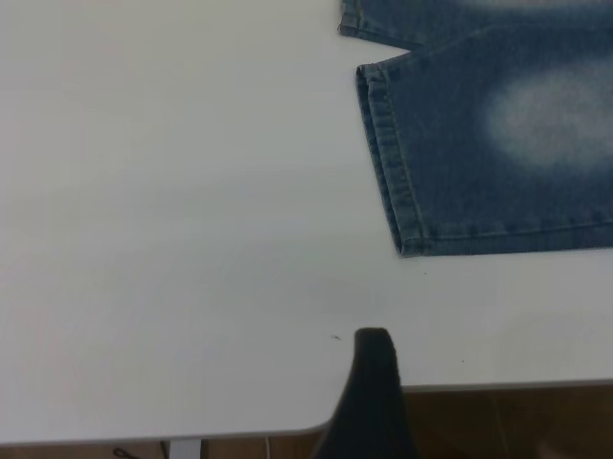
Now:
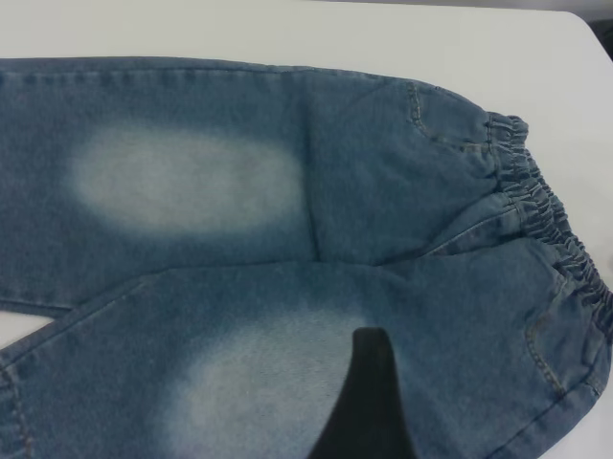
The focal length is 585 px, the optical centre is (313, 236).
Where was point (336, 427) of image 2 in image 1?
on the gripper
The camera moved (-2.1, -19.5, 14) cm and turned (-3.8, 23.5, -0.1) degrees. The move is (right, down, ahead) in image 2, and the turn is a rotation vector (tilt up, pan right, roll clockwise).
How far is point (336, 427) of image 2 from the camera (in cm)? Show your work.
Match in image 1: it moves with the camera, so can't triangulate
Estimated depth ~ 8.9 cm
